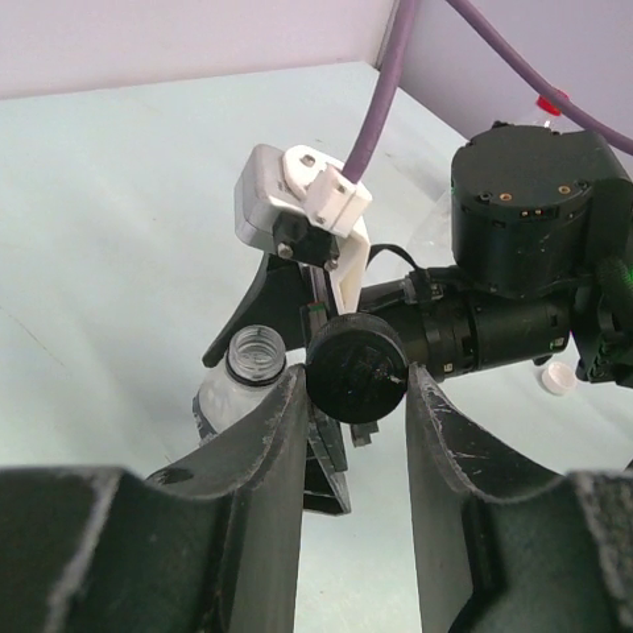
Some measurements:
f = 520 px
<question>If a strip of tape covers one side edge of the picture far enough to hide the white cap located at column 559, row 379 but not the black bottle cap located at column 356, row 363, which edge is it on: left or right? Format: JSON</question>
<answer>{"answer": "right"}</answer>
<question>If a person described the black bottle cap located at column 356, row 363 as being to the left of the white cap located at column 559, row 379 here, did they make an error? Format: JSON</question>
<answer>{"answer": "no"}</answer>
